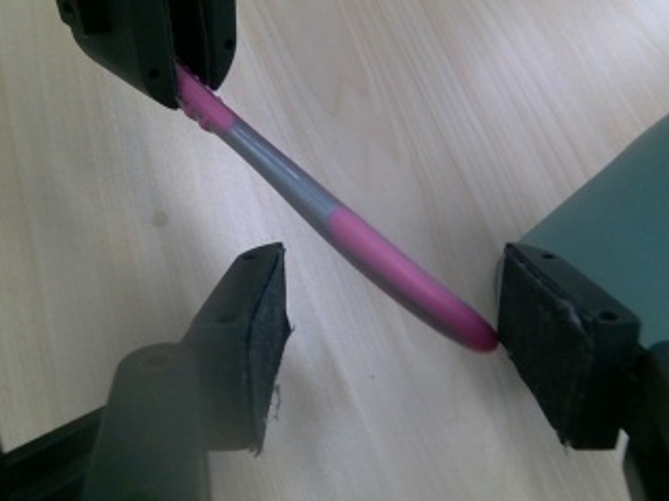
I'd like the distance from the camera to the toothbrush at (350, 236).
The distance from the camera to the toothbrush at (350, 236) is 10.1 cm.
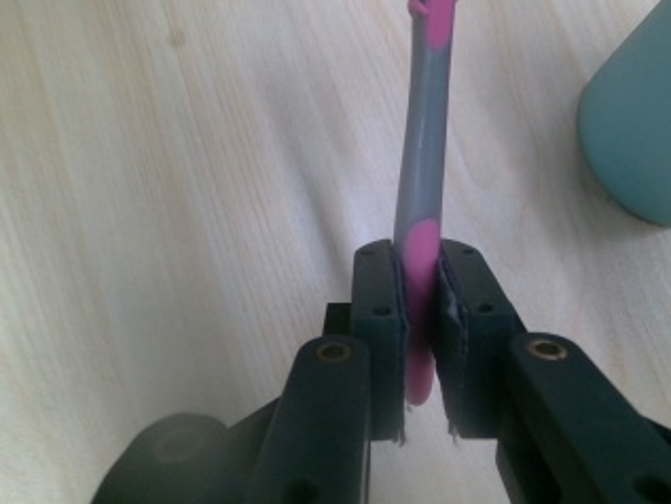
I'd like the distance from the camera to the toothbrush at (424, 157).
The distance from the camera to the toothbrush at (424, 157) is 7.8 cm.
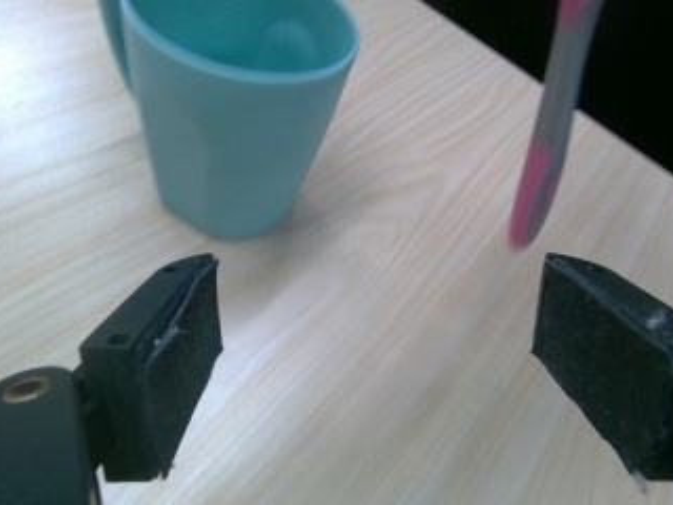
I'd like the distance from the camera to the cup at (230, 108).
The distance from the camera to the cup at (230, 108) is 15.6 cm.
